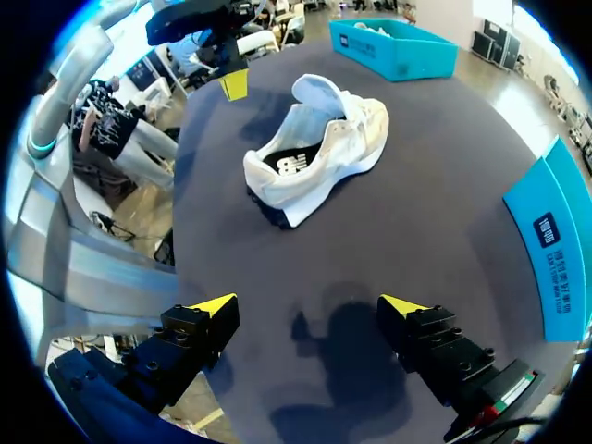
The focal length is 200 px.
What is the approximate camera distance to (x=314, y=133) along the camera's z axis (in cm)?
26.8

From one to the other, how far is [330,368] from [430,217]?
266mm

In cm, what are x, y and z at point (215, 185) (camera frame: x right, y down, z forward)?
(-19.5, -8.7, 36.4)

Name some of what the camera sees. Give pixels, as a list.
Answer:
- sneaker [314,149]

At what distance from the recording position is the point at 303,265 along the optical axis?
0.274m

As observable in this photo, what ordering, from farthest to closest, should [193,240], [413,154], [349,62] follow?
1. [349,62]
2. [193,240]
3. [413,154]

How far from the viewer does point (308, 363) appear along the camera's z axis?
22.4 cm

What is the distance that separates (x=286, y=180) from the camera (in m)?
0.225

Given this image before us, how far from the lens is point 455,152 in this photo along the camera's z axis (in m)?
0.287

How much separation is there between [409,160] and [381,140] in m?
0.065

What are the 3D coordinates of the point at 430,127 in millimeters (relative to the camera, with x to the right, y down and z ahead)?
(261, -215, 317)

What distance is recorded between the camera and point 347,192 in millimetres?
299

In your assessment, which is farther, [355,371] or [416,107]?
[416,107]

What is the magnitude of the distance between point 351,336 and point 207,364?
21.1 cm

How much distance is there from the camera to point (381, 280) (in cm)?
24.5

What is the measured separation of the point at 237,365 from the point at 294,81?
0.695 metres

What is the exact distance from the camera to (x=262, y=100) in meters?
0.450

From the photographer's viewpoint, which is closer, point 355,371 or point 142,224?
point 355,371
